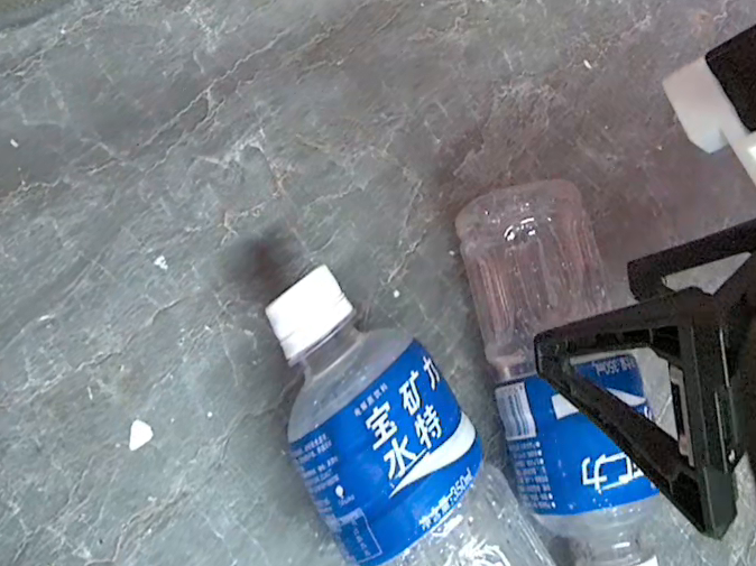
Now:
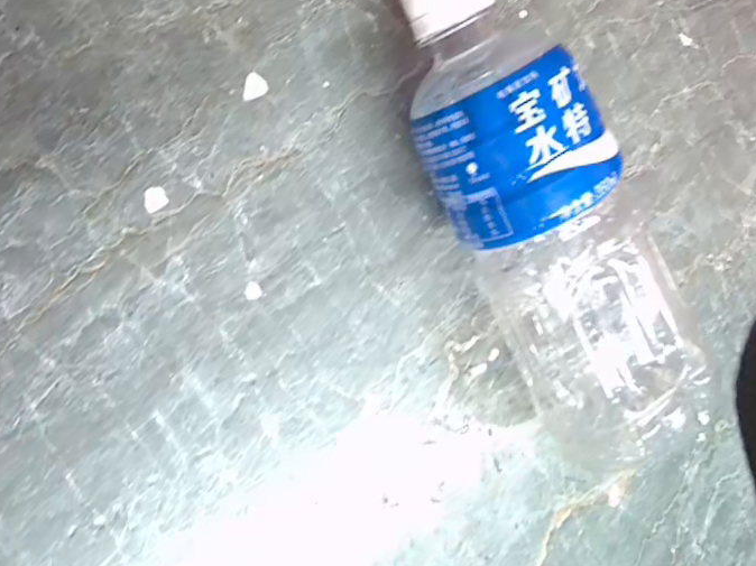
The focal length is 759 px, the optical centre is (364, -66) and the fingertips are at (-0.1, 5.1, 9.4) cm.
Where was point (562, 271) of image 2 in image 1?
out of view
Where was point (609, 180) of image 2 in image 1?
[464, 478]
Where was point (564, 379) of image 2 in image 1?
out of view
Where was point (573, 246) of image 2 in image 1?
[437, 554]
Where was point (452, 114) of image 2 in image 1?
[317, 438]
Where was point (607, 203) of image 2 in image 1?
[464, 503]
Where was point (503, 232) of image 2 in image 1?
[374, 552]
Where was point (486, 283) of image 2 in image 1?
out of view
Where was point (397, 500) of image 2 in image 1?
out of view
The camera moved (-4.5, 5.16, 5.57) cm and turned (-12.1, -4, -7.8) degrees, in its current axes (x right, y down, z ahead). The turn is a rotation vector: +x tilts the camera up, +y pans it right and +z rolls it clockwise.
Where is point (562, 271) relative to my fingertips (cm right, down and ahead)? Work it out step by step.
In image 1: out of view, so can't triangulate
Estimated depth ≈ 24.0 cm
Right of the camera ≈ 6.3 cm
Down from the camera ≈ 10.0 cm
Offset = (right, down, depth) - fingertips = (6.3, 10.0, 24.0) - (-0.1, 5.1, 9.4) = (6.4, 4.9, 14.6) cm
Is that point where the fingertips would close? no
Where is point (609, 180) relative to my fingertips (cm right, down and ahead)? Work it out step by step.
In image 1: (464, 478)
Lens distortion: small
Without the rotation = (464, 478) rotated by (12.1, 4, 7.8) degrees = (447, 278)
Disparity in x = 447 - 609 = -162 px
Pixels from centre = 447 - 364 = 83 px
Depth = (focal length × move right - pixels from centre × move ahead) / disparity = (759 × (-4.5) - 83 × 5.57) / (-162) = (-3415.5 - 462.31) / (-162) = -3877.81 / (-162) = 23.9 cm
Right of the camera ≈ 7.8 cm
Down from the camera ≈ 7.3 cm
Offset = (right, down, depth) - fingertips = (7.8, 7.3, 23.9) - (-0.1, 5.1, 9.4) = (7.9, 2.2, 14.5) cm
Is that point where the fingertips would close? no
